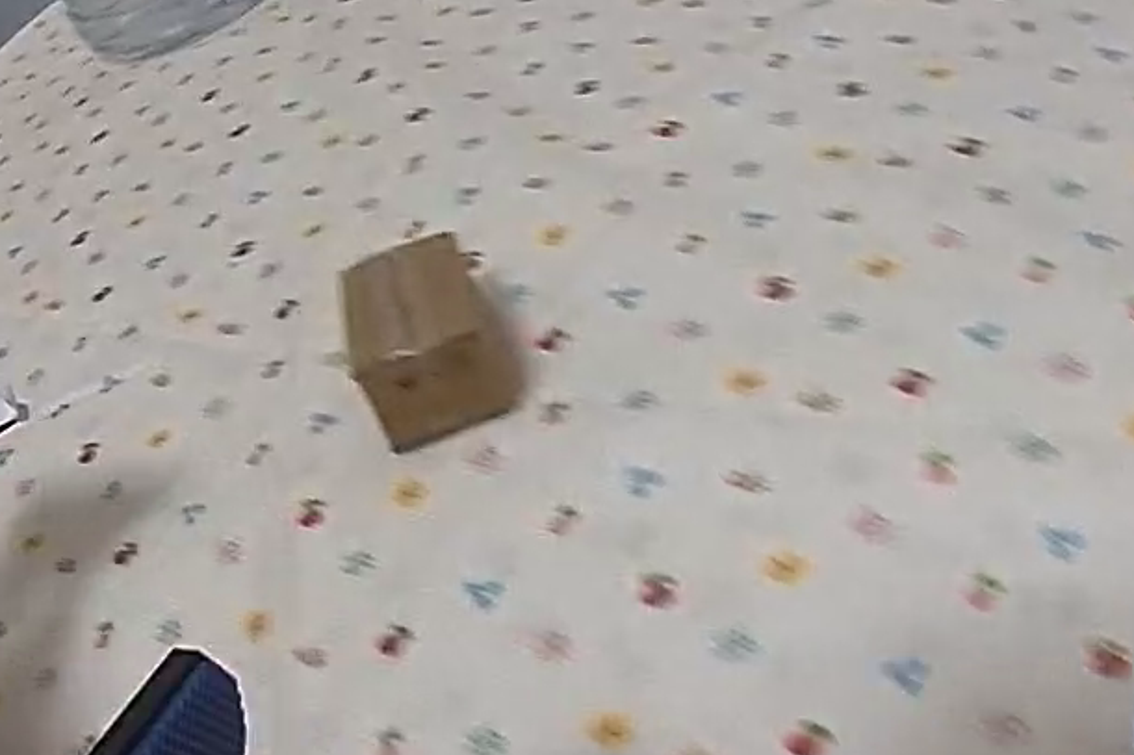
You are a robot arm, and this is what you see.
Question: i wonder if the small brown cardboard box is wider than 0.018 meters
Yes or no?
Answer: Yes.

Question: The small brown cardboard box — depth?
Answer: Approx. 0.252 meters.

